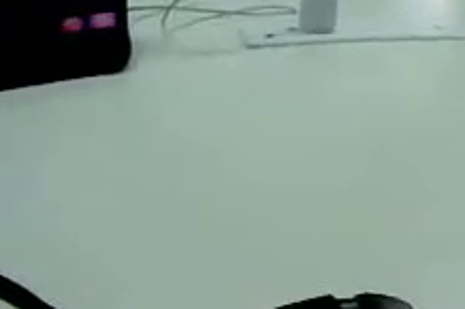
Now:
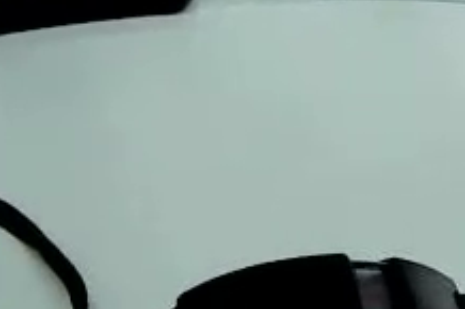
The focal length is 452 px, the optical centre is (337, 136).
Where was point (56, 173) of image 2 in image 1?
[35, 241]
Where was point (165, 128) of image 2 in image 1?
[129, 190]
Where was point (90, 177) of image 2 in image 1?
[69, 243]
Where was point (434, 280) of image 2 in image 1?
[396, 305]
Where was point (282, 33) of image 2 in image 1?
[221, 86]
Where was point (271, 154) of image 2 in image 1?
[230, 206]
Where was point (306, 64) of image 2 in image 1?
[247, 117]
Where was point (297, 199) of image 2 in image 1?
[260, 245]
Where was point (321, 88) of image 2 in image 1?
[264, 139]
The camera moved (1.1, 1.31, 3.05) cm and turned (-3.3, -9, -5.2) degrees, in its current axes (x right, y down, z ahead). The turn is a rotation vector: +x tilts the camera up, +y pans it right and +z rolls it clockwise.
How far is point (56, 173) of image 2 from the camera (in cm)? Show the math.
In image 1: (35, 241)
Lens distortion: too large to triangulate
Depth by eye ≈ 21.9 cm
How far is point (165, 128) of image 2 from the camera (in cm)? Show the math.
In image 1: (129, 190)
Lens distortion: too large to triangulate
Depth by eye ≈ 26.0 cm
